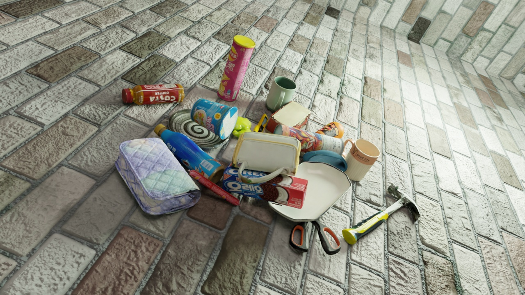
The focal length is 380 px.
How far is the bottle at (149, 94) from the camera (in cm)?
111.1
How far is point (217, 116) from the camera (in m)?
1.01
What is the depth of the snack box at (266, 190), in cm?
93.0
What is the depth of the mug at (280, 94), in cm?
129.0
